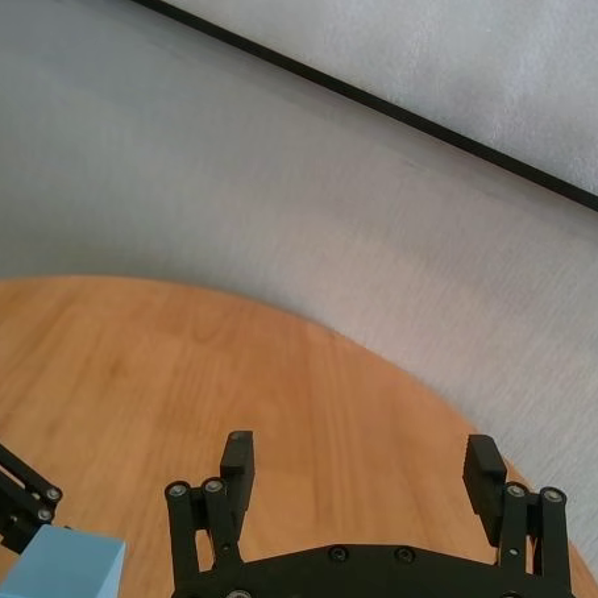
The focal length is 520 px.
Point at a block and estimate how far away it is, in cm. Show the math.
Position in the image: (65, 576)
Opposite edges: (11, 568), (117, 589)
Size in the image = √((117 - 11)² + (589 - 568)²) = 108 px
Real size ≈ 3.5 cm
Distance = focal length × real size / size in the image = 520 × 3.5 / 108 = 16.9 cm
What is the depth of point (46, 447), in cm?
32.8
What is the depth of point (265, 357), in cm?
50.5
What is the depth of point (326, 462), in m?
0.410
